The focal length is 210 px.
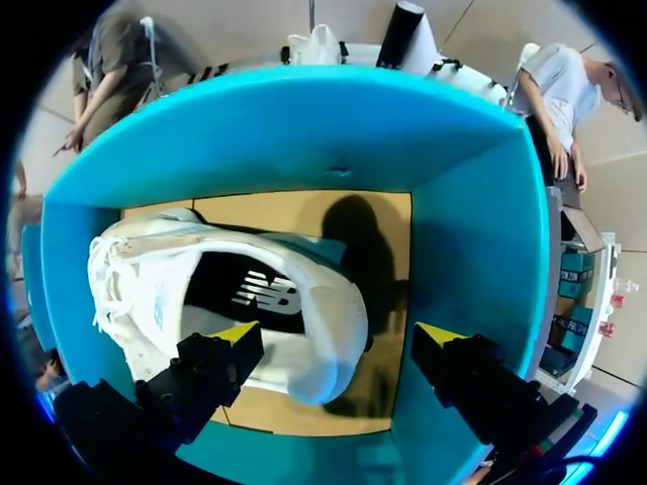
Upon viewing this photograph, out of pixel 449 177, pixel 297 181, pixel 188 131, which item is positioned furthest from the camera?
pixel 297 181

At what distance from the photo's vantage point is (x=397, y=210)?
184 mm

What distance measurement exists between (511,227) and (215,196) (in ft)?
0.728

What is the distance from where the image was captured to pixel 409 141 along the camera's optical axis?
86 mm

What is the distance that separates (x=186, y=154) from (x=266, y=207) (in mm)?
98

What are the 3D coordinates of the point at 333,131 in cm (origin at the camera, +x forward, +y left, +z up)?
(8.0, 0.2, 4.9)

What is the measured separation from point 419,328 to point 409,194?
12.7cm

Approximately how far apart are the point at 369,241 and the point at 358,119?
0.404 ft

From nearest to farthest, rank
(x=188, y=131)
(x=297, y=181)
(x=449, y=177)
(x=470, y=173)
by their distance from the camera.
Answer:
(x=188, y=131), (x=470, y=173), (x=449, y=177), (x=297, y=181)

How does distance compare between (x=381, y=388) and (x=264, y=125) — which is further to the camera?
(x=381, y=388)

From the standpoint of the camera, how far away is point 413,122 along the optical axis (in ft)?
0.226

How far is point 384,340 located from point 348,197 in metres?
0.138

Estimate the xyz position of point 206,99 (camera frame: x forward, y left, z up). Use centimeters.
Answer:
(4.7, 4.3, 4.9)

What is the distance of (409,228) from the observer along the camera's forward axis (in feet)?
0.609

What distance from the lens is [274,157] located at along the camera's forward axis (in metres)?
0.105

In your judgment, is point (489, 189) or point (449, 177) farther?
point (449, 177)

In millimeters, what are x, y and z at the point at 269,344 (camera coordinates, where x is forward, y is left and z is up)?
(130, 47, -66)

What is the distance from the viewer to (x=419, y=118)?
6.5 centimetres

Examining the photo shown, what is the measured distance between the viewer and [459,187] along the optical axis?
4.20 inches

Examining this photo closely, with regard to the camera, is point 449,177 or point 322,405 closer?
point 449,177

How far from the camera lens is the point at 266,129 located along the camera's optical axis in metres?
0.075

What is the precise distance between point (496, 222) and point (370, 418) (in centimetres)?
24.5

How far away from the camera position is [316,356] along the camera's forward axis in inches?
2.58
